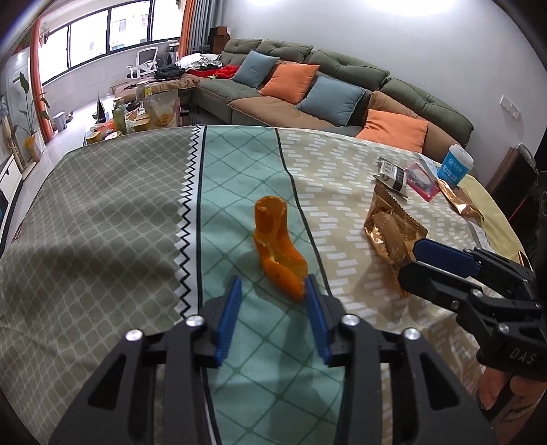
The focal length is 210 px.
(1) How far from the camera would you say the orange peel near (279, 248) is?
(a) 7.7 cm (b) 23.6 cm (c) 4.4 cm (d) 13.5 cm
Solution: (d) 13.5 cm
(2) How far is it from the table near (103, 212) over to the orange peel near (279, 248)?
(a) 8.2 cm (b) 13.7 cm
Solution: (b) 13.7 cm
(3) How far would I have to move to get from the surface at (97, 267) to the surface at (336, 389) in a straight line?
(a) 4.1 cm (b) 16.4 cm (c) 2.1 cm (d) 8.2 cm
Solution: (b) 16.4 cm
